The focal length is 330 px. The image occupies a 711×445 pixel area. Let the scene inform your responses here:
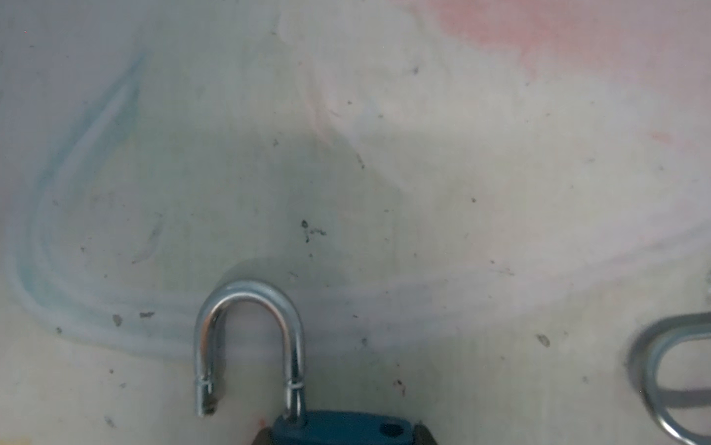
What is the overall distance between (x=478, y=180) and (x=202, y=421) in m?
0.10

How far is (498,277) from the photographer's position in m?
0.10

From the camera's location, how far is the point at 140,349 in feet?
0.31

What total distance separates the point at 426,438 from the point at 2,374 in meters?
0.13

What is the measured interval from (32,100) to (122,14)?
3.5 centimetres

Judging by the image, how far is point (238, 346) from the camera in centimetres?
9.4

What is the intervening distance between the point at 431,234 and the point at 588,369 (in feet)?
0.19

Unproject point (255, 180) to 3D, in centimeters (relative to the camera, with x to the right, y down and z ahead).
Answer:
(-2.9, -1.1, 9.6)

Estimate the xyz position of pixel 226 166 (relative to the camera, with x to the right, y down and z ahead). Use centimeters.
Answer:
(-3.7, -1.5, 9.6)

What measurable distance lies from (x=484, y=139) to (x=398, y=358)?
0.206 feet

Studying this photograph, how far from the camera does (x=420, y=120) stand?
0.10 meters

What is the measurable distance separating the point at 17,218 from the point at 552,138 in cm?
15.6

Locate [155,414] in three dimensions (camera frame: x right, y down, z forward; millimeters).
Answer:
(-60, 54, 93)

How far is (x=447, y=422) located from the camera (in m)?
0.09

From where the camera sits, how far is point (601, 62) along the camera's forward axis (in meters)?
0.10

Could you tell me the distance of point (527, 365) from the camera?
0.10 m

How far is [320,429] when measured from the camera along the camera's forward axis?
8.5 centimetres

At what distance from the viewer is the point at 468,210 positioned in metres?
0.10
